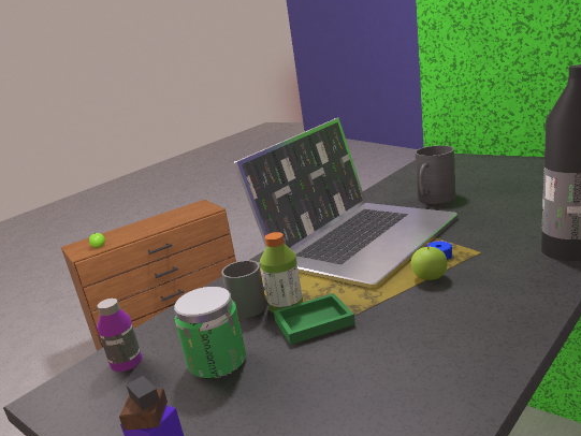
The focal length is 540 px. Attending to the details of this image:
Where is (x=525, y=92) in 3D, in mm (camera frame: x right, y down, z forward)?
(606, -321, 1443)

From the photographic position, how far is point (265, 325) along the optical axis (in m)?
0.875

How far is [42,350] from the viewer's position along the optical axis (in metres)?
2.548

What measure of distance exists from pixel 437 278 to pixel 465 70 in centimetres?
81.2

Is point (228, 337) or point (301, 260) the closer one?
point (228, 337)

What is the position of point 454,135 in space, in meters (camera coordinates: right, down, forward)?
(0.475, -0.236, 1.607)

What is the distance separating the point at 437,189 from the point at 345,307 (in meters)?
0.515

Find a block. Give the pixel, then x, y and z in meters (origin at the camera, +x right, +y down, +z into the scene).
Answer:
(145, 416), at (-0.154, 0.211, 0.559)

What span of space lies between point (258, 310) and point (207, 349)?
0.184 m

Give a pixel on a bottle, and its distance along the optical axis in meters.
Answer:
(575, 170), 0.876 meters

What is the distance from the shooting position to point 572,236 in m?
0.915

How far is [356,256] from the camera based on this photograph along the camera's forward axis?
41.01 inches

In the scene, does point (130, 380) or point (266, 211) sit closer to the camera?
point (130, 380)

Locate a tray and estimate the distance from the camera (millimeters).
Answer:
[314, 318], 868 millimeters

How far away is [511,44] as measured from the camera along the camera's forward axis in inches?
56.08

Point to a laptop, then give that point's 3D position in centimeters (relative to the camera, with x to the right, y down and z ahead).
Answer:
[332,209], at (9.3, -1.7, 121.7)

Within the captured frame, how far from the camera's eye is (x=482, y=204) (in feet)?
4.016

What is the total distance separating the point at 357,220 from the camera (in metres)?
1.208

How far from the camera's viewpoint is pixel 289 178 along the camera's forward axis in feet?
3.703

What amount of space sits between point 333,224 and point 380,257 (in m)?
0.209
